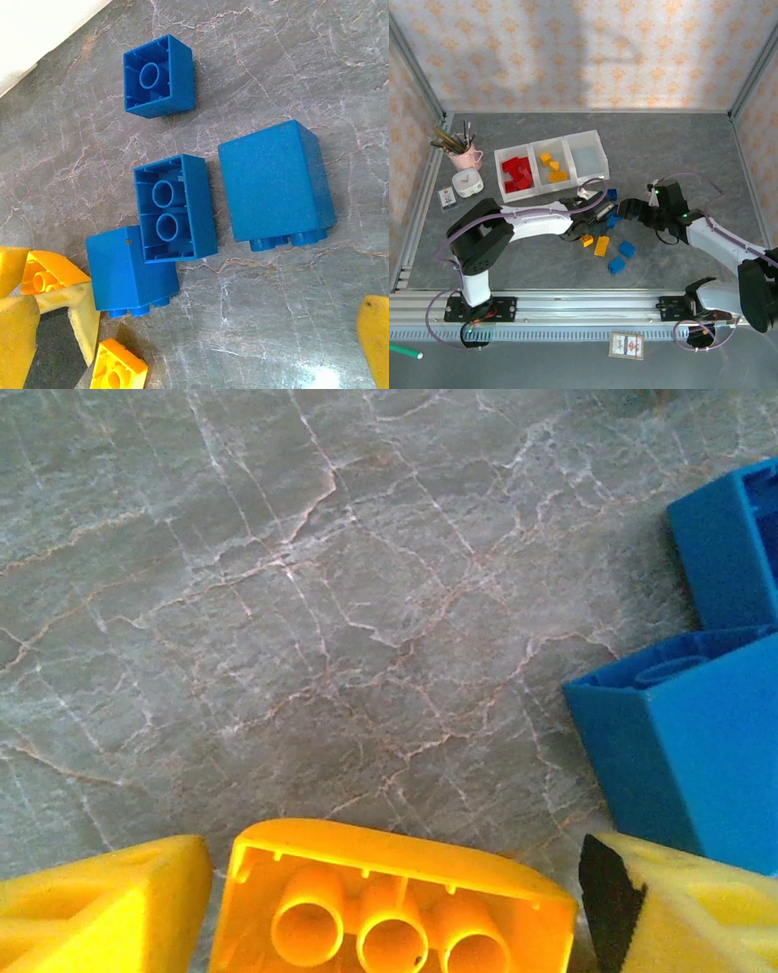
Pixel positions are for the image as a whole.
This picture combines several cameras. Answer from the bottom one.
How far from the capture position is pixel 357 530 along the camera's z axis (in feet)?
0.348

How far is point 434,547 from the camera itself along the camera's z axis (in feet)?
0.351

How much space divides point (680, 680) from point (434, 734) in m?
0.050

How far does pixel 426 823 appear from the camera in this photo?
109 mm

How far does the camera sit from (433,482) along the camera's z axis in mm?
107

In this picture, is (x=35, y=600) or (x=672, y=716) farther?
(x=35, y=600)

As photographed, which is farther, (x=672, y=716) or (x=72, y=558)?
(x=72, y=558)

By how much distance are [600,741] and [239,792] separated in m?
0.079

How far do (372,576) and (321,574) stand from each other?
0.011m

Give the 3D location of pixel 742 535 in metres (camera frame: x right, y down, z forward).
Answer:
(0.067, -0.027, 0.089)

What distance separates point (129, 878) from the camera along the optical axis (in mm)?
74

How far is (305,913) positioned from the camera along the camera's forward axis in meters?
0.090

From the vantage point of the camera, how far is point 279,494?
10.5cm

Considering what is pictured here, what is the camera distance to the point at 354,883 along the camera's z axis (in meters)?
0.092

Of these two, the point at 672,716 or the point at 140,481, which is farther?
the point at 140,481

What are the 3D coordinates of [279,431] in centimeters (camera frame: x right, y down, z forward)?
(-2.3, -5.5, 10.4)
